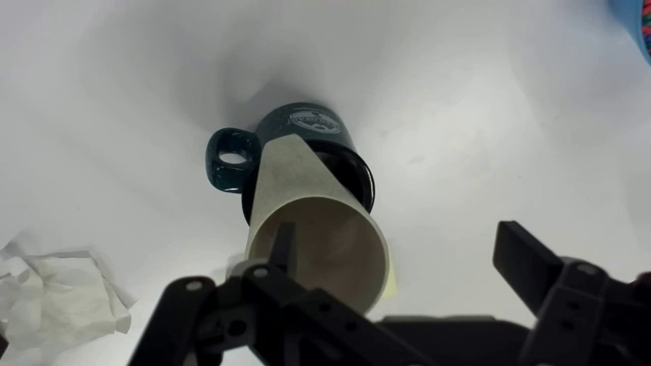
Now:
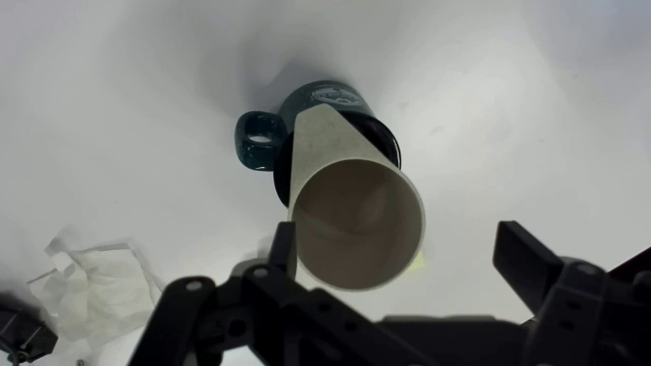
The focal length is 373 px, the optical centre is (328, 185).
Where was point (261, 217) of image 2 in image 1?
[229, 236]
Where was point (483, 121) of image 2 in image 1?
[463, 154]
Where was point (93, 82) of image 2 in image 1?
[62, 85]
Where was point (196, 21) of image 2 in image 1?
[174, 32]
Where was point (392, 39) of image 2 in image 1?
[376, 67]
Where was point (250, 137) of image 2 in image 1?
[221, 156]
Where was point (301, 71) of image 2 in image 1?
[281, 91]
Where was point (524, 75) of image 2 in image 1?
[506, 112]
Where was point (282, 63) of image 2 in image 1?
[261, 82]
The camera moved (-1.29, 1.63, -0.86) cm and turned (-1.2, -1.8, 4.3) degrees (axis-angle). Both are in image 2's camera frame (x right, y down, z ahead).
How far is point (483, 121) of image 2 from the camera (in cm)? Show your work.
Match in image 1: (463, 154)
Lens distortion: small
Corrected for the turn = (463, 154) rotated by (1.2, 1.8, -4.3) degrees = (474, 135)
Disparity in y = 135 - 121 = 14 px
Pixels from centre = 135 - 185 = -50 px
Depth = (focal length · move down - pixels from centre · move ahead) / disparity = (373 · 1.63 - (-50) · (-0.86)) / 14 = (607.99 - 43) / 14 = 564.99 / 14 = 40.4 cm
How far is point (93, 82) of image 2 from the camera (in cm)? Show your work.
Match in image 1: (62, 85)
Lens distortion: small
Corrected for the turn = (62, 85) rotated by (1.2, 1.8, -4.3) degrees = (71, 98)
Disparity in x = 71 - 93 = -22 px
Pixels from centre = 71 - 328 = -257 px
Depth = (focal length · move right - pixels from centre · move ahead) / disparity = (373 · (-1.29) - (-257) · (-0.86)) / (-22) = (-481.17 - 221.02) / (-22) = -702.19 / (-22) = 31.9 cm
